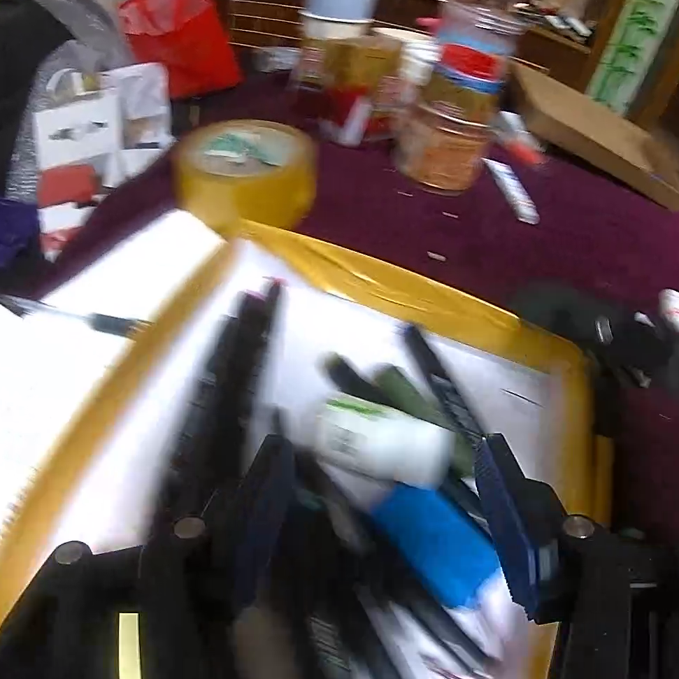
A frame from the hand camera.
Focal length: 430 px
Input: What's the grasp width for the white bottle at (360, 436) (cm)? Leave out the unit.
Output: 3.3
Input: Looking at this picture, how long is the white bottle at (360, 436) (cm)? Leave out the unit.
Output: 6.4
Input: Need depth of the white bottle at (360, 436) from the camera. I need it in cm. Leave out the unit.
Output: 18.6
